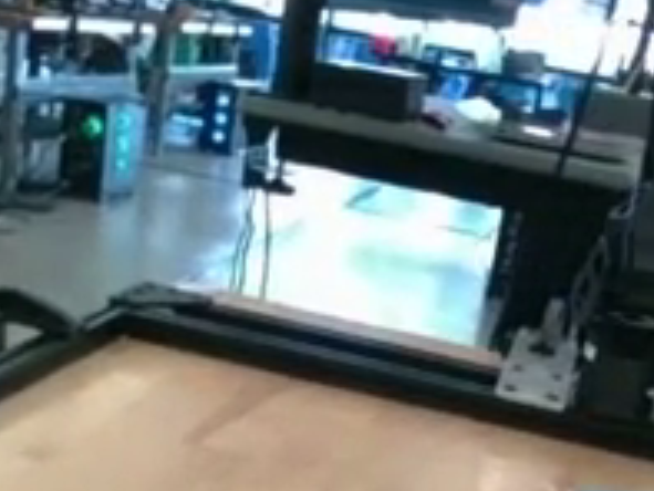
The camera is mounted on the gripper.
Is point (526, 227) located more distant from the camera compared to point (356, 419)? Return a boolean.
True
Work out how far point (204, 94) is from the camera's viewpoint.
5.38 m
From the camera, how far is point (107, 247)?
4.37 m
